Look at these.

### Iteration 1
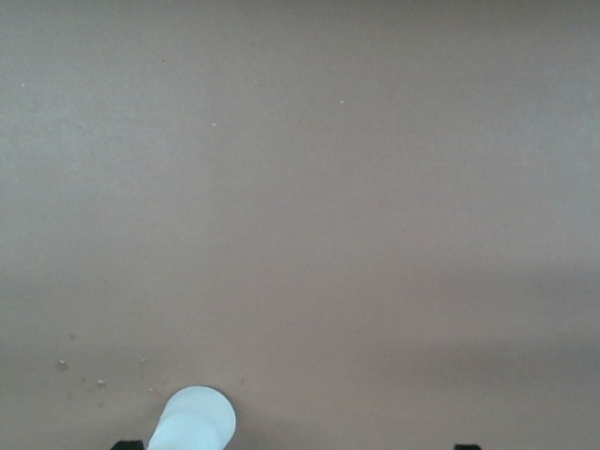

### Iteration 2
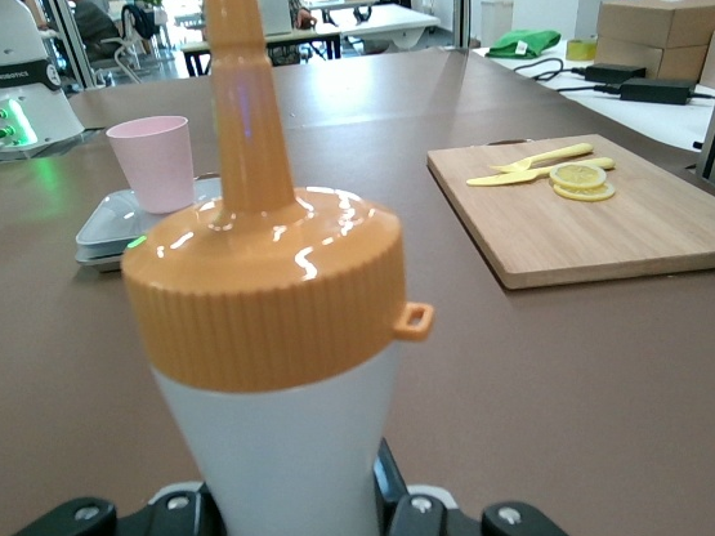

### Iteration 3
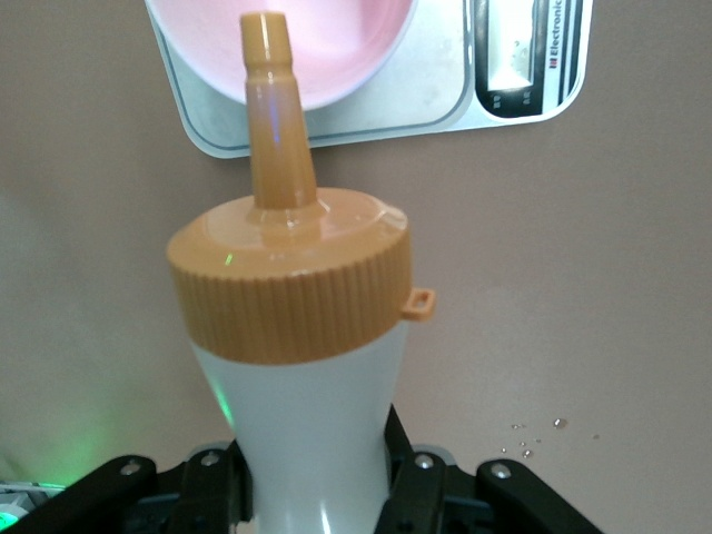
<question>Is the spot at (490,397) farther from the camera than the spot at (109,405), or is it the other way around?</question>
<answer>The spot at (109,405) is further.</answer>
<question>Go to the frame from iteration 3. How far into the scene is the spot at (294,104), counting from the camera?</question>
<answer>It's 80 mm away.</answer>
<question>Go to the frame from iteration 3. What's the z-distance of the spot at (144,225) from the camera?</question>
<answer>Looks like 292 mm.</answer>
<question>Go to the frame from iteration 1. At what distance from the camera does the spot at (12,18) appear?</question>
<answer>Depth: 501 mm.</answer>
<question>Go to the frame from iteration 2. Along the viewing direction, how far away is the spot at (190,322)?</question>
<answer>77 mm.</answer>
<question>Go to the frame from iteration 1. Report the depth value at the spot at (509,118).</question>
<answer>Depth: 479 mm.</answer>
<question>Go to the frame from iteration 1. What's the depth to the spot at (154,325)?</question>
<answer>The spot at (154,325) sits about 512 mm away.</answer>
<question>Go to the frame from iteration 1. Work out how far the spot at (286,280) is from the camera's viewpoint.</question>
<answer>I'd estimate 501 mm.</answer>
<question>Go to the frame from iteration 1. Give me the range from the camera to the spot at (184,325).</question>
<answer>510 mm.</answer>
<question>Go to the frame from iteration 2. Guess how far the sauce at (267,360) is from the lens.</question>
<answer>79 mm from the camera.</answer>
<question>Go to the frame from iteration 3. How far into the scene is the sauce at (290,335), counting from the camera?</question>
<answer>It's about 76 mm away.</answer>
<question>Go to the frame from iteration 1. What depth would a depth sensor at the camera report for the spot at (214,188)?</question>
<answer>That's 499 mm.</answer>
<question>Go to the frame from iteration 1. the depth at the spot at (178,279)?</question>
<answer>508 mm from the camera.</answer>
